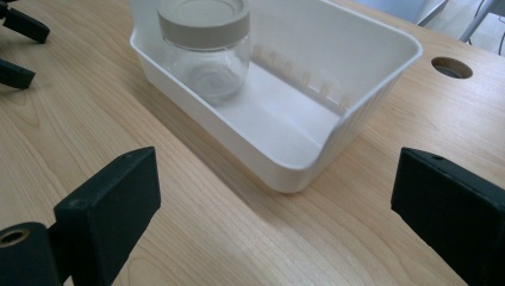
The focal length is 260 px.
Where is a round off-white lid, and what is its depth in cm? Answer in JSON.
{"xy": [204, 24], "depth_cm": 19.8}
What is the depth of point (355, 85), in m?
0.25
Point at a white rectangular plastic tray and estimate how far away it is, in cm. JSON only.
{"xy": [331, 57], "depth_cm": 25.3}
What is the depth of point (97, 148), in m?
0.23
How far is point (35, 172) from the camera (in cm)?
21.3
